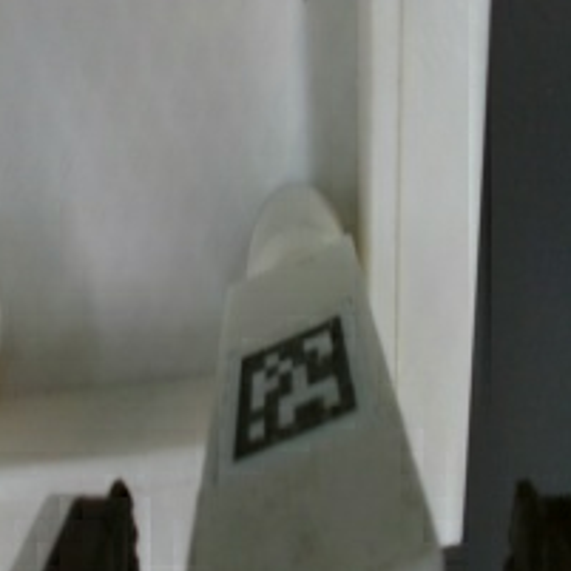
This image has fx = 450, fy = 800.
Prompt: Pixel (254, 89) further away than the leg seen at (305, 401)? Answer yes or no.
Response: yes

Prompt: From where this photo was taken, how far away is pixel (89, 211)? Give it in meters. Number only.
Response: 0.144

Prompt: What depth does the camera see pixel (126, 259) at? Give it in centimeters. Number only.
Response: 14.7

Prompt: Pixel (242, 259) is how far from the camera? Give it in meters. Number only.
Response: 0.147

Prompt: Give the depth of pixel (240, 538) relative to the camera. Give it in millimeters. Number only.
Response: 63

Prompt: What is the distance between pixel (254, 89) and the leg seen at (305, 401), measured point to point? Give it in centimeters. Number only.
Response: 7.7

